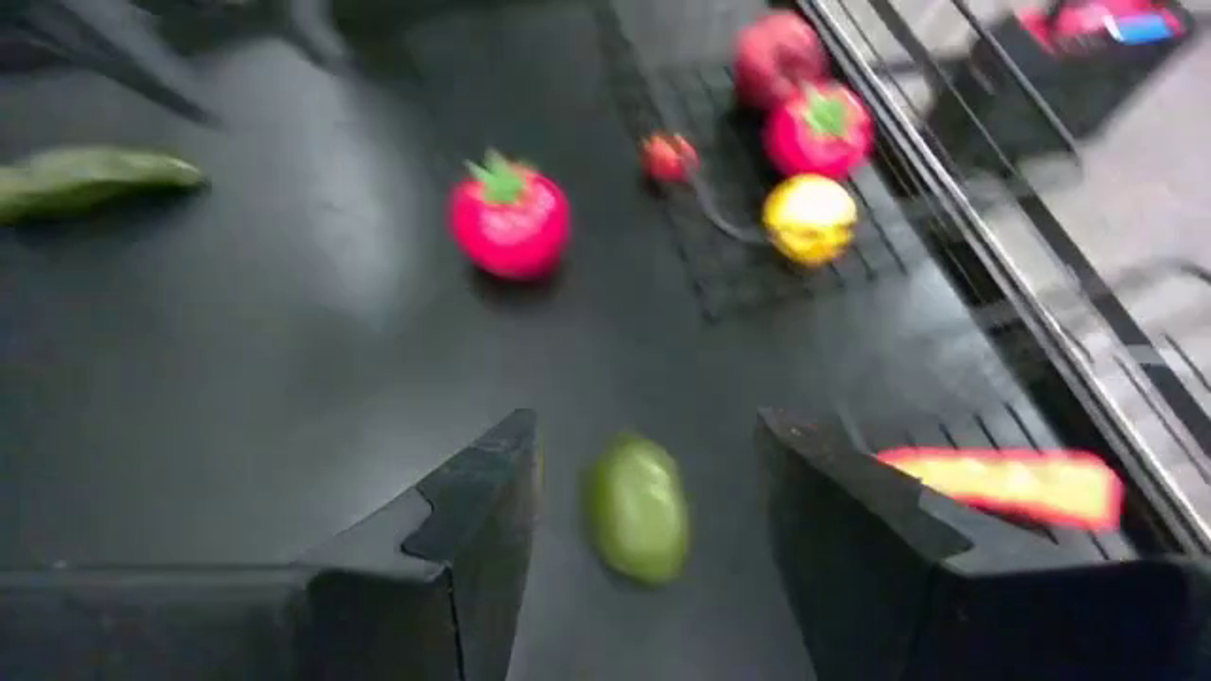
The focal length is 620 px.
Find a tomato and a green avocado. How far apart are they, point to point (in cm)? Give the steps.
Tomato: at (506, 205), depth ≈ 36.2 cm
Green avocado: at (636, 509), depth ≈ 30.7 cm
Gap across the image ≈ 17.9 cm
Depth gap = 36.2 − 30.7 = 5.5 cm
Distance = √(gap across the image² + depth gap²) = √(17.9² + 5.5²) = 18.7 cm
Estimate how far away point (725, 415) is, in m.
0.379
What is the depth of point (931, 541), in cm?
6.1
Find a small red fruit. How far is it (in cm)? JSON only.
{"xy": [780, 50], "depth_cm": 44.3}
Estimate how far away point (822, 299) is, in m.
0.423
